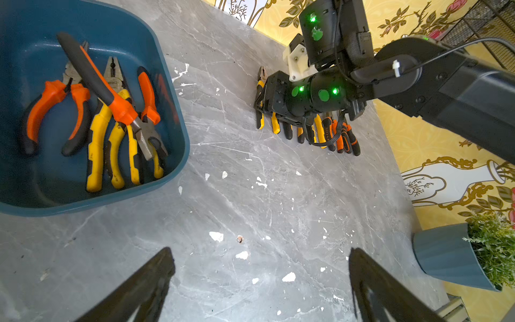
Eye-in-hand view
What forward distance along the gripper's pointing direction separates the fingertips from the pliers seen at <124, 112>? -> 146 millimetres
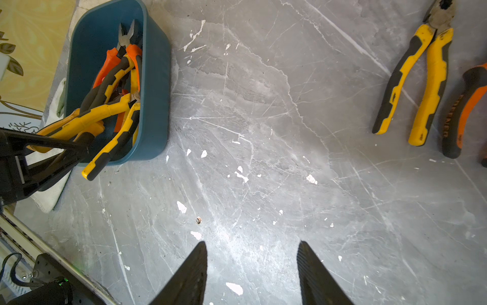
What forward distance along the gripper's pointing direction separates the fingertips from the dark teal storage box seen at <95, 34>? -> 293 millimetres
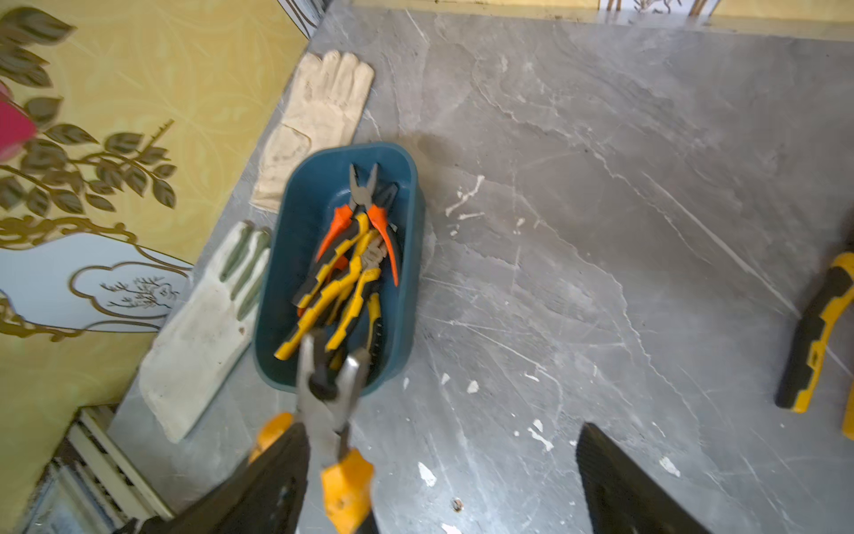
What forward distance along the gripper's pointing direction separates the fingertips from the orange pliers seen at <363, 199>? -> 271 millimetres
